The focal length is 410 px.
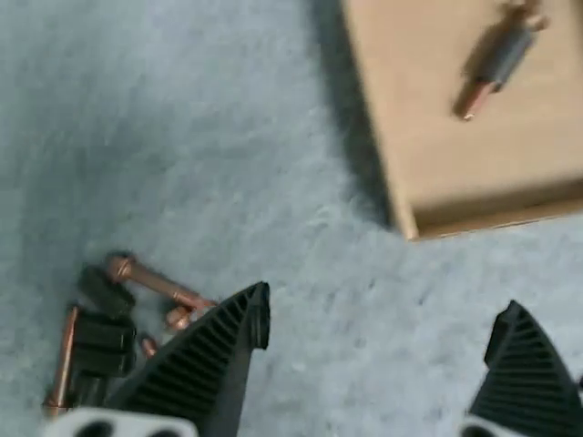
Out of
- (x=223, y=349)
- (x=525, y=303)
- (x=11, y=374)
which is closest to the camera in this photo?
(x=223, y=349)

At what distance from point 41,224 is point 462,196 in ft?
0.901

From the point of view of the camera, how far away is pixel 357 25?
0.216 m

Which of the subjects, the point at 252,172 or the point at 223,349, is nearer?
the point at 223,349

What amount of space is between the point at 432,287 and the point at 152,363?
0.663 ft

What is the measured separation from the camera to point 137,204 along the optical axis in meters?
0.271

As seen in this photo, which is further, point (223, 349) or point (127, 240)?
point (127, 240)

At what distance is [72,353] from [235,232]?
134 millimetres

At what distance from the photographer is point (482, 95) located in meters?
0.244

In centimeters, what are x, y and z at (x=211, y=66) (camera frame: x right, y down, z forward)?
(-5.8, -9.8, 26.4)

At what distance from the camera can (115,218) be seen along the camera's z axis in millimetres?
273

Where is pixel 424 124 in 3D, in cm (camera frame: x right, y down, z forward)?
(7.4, -5.8, 25.1)

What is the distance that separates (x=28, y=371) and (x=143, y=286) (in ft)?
0.339

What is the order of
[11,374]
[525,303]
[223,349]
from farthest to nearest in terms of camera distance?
[11,374] → [525,303] → [223,349]

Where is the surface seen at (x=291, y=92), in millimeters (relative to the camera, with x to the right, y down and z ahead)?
(-7, -80, 260)

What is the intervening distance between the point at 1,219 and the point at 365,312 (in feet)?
0.831

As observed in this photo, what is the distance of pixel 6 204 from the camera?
0.280 m

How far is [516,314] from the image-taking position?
0.343 ft

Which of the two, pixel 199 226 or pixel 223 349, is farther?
pixel 199 226

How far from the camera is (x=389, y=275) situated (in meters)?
0.259

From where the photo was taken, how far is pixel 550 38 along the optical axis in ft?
0.798

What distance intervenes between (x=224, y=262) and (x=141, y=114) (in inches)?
4.37

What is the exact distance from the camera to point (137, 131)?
27.0cm
